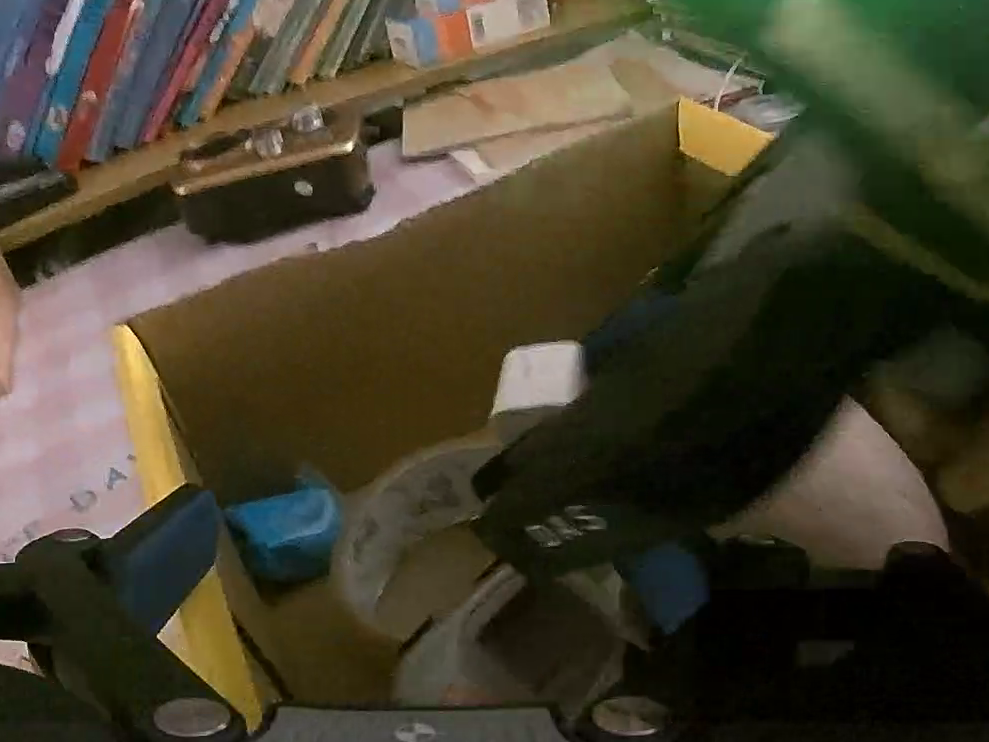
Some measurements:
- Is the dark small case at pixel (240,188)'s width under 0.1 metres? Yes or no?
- Yes.
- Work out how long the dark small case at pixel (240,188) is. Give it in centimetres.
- around 13.1 centimetres
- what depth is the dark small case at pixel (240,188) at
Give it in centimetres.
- The camera is 48.2 centimetres from the dark small case at pixel (240,188).
